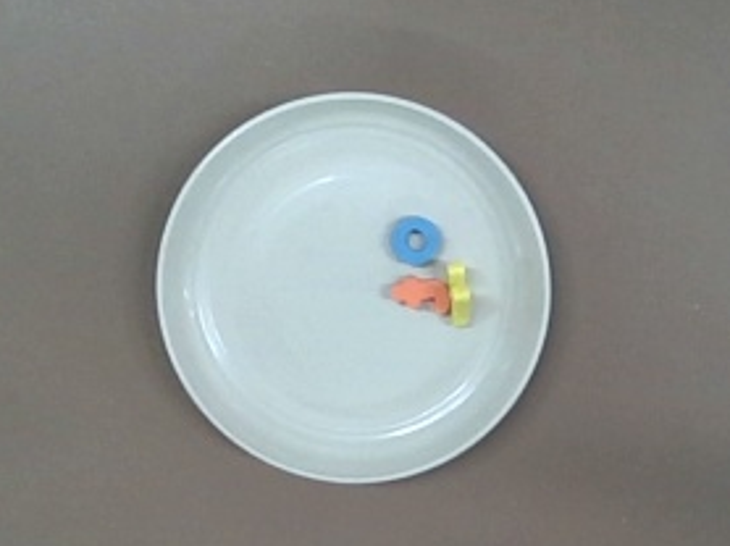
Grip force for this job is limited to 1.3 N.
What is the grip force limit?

1.3 N

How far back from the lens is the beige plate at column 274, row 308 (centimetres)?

53.6 cm.

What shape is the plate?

Round

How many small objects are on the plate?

Three

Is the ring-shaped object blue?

Yes, the ring-shaped object is blue.

